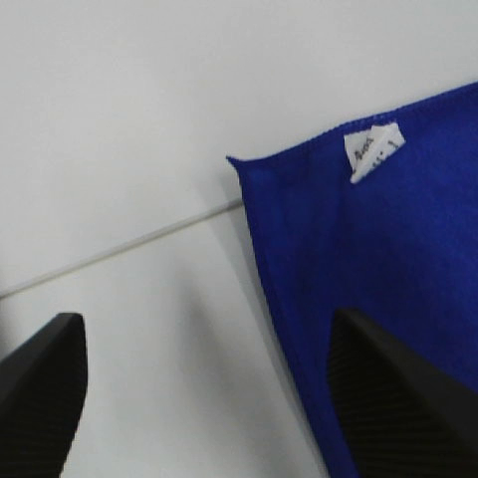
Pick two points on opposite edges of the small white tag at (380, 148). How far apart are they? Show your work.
Actual span ~ 2.4 cm
Edges: (349, 159), (404, 141)
Span in the image = sqrt((404 - 349)**2 + (159 - 141)**2) = 58 px
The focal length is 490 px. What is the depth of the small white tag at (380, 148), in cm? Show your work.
Distance from the camera = focal length * actual span / span in the image = 490 * 2.4 / 58 = 20.3 cm
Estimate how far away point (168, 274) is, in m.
0.227
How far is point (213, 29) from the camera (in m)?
0.271
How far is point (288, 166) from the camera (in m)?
0.224
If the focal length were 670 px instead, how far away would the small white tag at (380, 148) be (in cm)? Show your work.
Distance from the camera = focal length * actual span / span in the image = 670 * 2.4 / 58 = 27.7 cm
